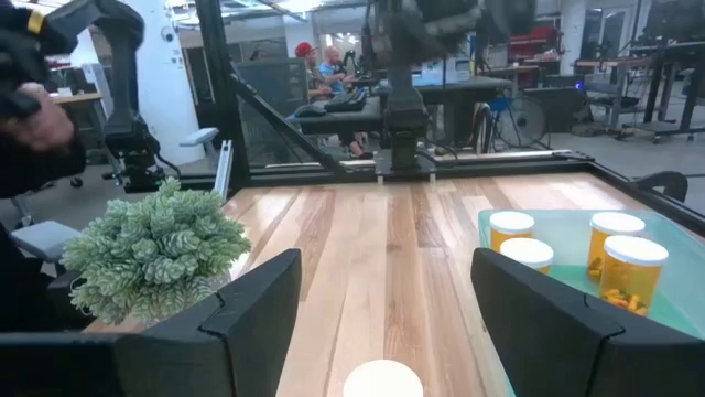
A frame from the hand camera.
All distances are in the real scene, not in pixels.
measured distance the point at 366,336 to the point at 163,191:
24.0 centimeters
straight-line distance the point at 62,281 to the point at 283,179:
45.9 centimeters
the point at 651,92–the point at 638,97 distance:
11.2 centimeters
